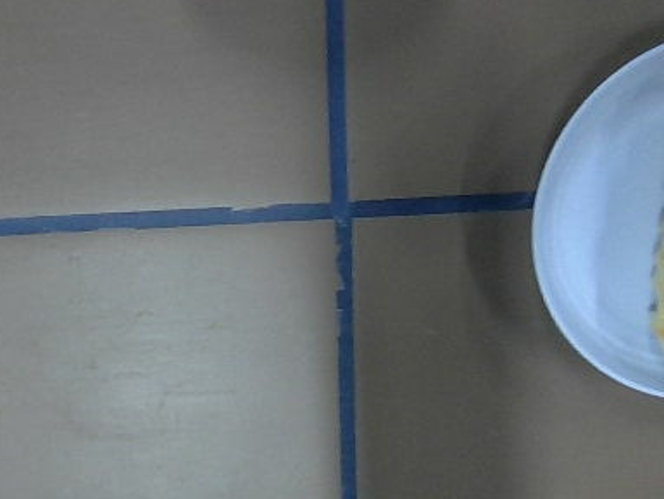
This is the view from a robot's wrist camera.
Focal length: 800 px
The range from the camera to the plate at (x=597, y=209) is 19.2 inches.
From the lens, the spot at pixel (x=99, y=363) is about 18.6 inches away.
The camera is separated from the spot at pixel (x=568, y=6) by 18.8 inches.
